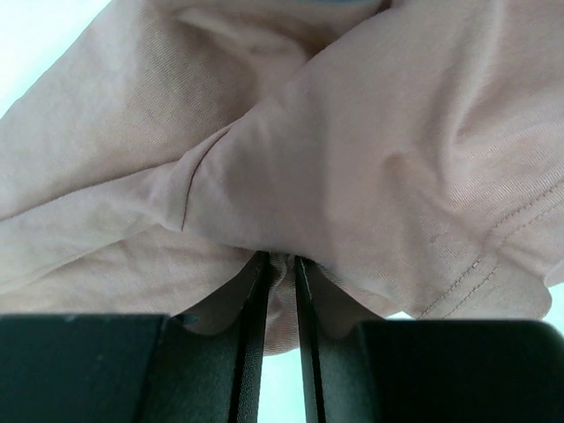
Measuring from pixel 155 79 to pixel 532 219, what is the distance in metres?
0.146

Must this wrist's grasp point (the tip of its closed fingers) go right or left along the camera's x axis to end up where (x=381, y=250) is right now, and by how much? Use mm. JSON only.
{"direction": "right", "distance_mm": 36}

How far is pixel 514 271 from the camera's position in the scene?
121 mm

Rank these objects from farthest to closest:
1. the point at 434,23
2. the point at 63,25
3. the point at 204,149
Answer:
1. the point at 63,25
2. the point at 204,149
3. the point at 434,23

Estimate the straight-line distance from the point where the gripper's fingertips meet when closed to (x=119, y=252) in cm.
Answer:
7.8

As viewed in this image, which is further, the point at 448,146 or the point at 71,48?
the point at 71,48

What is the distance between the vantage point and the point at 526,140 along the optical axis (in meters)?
0.113

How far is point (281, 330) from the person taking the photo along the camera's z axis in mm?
149

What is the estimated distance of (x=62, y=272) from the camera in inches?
6.54

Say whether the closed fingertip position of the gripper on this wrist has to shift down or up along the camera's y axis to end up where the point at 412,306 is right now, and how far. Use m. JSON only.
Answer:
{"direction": "down", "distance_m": 0.020}

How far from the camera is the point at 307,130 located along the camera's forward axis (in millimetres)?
121

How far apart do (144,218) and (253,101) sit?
66 mm

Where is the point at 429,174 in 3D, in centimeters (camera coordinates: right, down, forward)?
(5.0, -1.2, 12.0)

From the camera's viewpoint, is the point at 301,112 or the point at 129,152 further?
the point at 129,152

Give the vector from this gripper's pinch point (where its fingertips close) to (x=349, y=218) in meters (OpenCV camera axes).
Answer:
(0.024, -0.013, -0.023)

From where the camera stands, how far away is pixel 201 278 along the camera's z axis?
0.150 m

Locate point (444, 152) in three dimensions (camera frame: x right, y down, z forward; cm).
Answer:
(5.4, -2.0, 11.6)

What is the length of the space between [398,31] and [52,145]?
0.475 ft

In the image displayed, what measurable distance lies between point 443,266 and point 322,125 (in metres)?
0.067

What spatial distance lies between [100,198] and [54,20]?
0.289 feet

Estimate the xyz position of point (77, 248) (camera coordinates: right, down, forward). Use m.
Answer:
(-0.095, 0.018, 0.153)

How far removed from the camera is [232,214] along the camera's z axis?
0.422 feet

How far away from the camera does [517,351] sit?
3.2 centimetres

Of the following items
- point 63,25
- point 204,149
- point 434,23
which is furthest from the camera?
point 63,25

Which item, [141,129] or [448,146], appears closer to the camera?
[448,146]

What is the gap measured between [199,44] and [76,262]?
11.7 centimetres

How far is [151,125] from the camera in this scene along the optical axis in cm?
13.7
